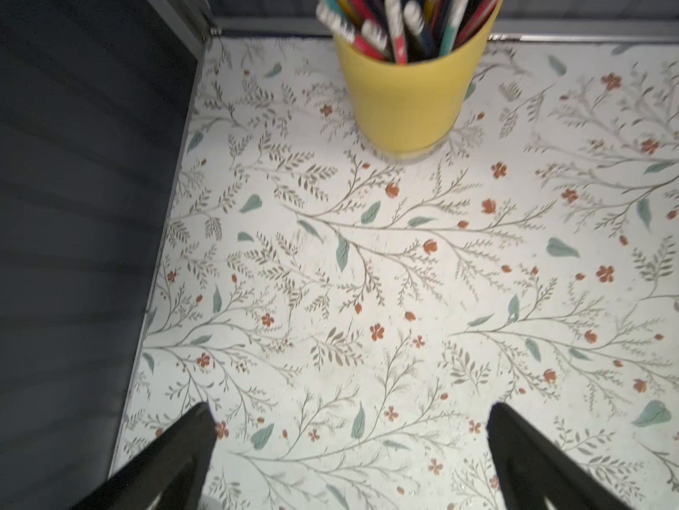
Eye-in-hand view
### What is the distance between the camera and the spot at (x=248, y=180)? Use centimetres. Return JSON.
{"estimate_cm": 36.2}

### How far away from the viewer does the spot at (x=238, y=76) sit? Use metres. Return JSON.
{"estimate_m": 0.382}

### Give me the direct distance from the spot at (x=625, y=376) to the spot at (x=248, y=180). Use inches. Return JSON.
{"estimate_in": 17.4}

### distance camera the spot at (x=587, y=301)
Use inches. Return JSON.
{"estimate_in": 10.8}

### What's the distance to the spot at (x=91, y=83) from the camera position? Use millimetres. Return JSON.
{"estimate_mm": 310}

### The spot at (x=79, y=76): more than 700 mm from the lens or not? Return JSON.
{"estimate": false}

